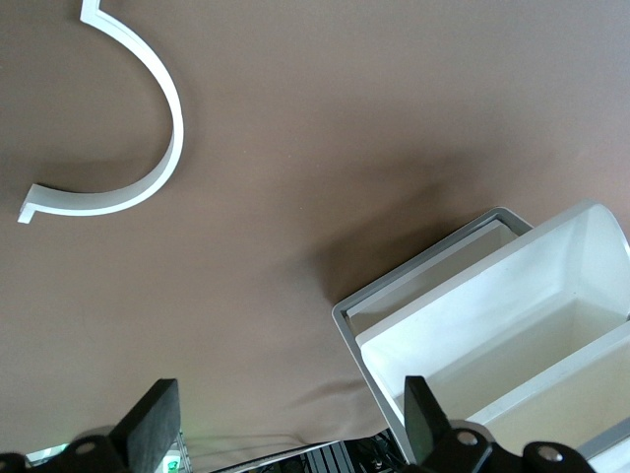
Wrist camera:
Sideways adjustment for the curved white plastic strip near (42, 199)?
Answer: 214 millimeters to the left
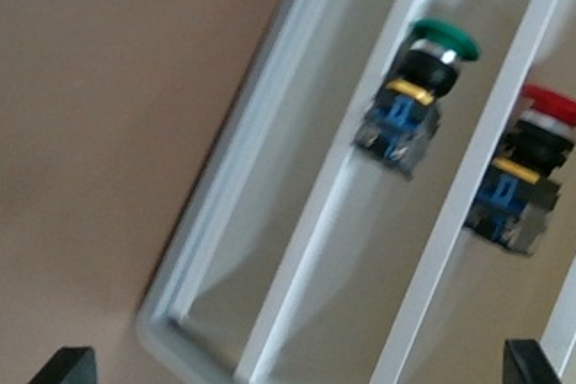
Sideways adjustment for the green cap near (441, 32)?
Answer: 58 millimeters to the right
